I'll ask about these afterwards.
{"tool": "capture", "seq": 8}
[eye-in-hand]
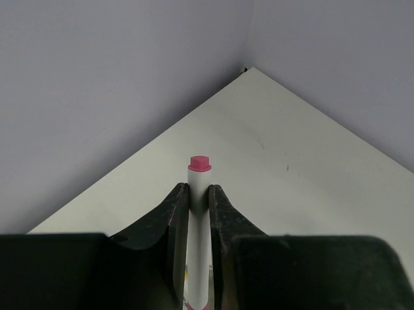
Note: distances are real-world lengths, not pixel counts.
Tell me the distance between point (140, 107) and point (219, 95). 15.5 cm
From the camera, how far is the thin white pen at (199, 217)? 13.6 cm
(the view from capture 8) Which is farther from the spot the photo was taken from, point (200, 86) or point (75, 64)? point (200, 86)
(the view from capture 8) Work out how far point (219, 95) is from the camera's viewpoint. 47.4 cm
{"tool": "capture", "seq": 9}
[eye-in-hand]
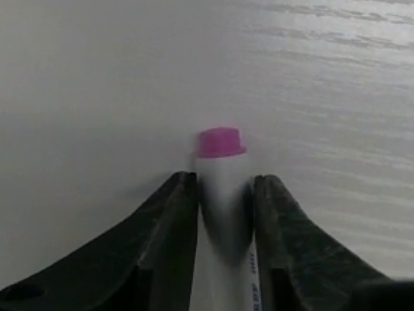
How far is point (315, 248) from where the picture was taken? 9.4 cm
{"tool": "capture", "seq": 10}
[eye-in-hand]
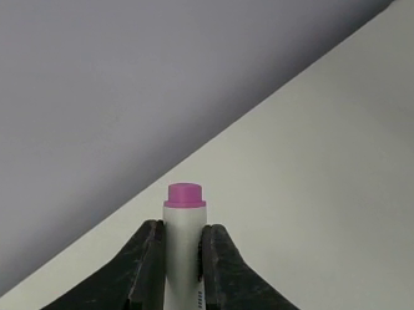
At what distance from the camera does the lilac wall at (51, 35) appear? 31.5 cm
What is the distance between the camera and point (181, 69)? 39.5 cm
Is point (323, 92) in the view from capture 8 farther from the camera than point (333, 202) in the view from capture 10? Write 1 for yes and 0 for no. 1
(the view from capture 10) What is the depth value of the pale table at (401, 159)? 36.6 cm
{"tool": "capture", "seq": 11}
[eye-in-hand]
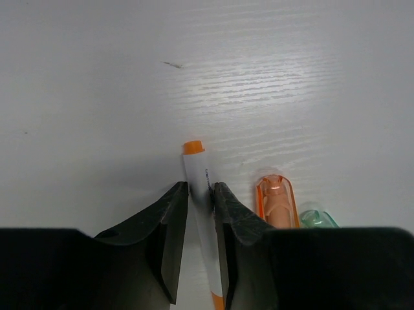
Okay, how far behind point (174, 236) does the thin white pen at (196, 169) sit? 3.6 cm
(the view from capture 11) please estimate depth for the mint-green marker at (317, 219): 15.0 cm
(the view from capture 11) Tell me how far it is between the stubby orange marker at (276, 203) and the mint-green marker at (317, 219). 2.9 cm
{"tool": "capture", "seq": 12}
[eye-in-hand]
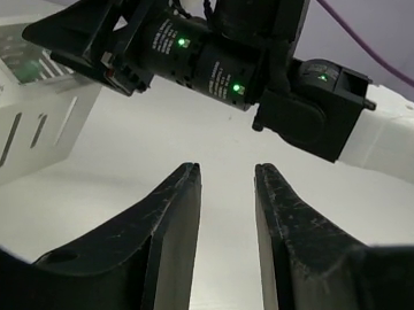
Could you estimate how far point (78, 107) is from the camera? 46.9 cm
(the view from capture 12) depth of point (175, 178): 13.0 cm
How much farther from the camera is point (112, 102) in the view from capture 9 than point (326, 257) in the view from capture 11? 12.3 cm
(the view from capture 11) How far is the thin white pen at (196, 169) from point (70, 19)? 11.3 cm
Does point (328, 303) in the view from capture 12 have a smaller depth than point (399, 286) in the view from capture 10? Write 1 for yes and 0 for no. 1
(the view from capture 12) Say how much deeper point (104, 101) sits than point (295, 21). 32.6 cm
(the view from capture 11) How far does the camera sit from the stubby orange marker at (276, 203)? 14.5 cm
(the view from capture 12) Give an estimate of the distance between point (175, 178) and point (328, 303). 8.7 cm
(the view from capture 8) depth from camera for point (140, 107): 37.9 cm
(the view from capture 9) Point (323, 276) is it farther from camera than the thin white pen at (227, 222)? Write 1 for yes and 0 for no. 0
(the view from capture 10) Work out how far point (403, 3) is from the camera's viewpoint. 46.4 cm
